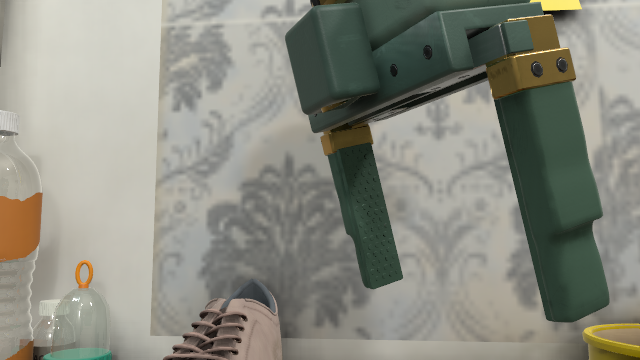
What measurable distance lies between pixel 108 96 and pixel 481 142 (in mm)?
390

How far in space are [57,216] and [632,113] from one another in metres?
0.58

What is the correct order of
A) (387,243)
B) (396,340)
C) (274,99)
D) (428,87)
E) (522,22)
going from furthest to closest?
1. (274,99)
2. (396,340)
3. (387,243)
4. (428,87)
5. (522,22)

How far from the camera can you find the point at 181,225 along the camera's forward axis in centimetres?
53.6

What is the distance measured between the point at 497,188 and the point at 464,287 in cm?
10.0

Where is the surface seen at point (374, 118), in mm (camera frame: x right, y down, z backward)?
(27, -31, -262)

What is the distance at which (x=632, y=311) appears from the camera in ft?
1.58

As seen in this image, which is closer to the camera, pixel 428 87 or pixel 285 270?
pixel 428 87

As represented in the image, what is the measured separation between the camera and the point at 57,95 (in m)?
0.57

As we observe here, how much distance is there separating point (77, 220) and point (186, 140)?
0.14 m

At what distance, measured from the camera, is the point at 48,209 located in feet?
1.82

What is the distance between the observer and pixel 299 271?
51.9 centimetres

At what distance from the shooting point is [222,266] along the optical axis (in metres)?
0.53

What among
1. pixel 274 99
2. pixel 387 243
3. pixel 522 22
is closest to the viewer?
pixel 522 22

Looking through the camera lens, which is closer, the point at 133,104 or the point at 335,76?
the point at 335,76

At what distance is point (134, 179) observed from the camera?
54.7cm

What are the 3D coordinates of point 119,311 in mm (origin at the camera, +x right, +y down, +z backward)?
(-203, 133, -533)

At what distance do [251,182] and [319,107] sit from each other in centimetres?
33.6

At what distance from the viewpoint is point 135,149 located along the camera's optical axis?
1.808ft

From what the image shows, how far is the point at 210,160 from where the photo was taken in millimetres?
541

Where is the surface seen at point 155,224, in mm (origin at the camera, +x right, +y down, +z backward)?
(-169, 46, -539)

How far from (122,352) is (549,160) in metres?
0.49

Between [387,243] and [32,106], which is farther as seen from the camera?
[32,106]
